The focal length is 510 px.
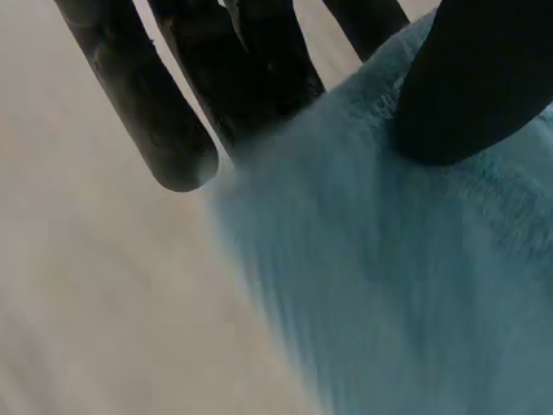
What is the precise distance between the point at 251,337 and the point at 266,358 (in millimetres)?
26

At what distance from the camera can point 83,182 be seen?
566 millimetres

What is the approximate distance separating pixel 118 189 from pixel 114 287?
0.339 ft

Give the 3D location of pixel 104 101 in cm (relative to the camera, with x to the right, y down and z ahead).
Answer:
(-19.0, -11.8, 57.6)

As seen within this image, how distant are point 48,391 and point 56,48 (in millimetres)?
366

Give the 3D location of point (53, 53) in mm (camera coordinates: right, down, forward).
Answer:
(-248, -173, 580)

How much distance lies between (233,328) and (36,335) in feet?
0.66

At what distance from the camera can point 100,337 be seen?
0.55 m

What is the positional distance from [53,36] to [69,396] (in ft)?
1.27

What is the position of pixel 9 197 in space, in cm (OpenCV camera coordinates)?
(-28.3, -1.1, 56.4)

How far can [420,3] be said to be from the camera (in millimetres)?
593

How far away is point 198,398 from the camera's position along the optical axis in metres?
0.54

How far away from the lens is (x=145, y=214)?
563 millimetres

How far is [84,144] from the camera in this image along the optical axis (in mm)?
570

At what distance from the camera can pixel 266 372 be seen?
546mm

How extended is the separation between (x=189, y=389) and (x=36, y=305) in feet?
0.59

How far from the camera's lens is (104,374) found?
54.5 cm

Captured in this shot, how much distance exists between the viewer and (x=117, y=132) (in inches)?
22.51
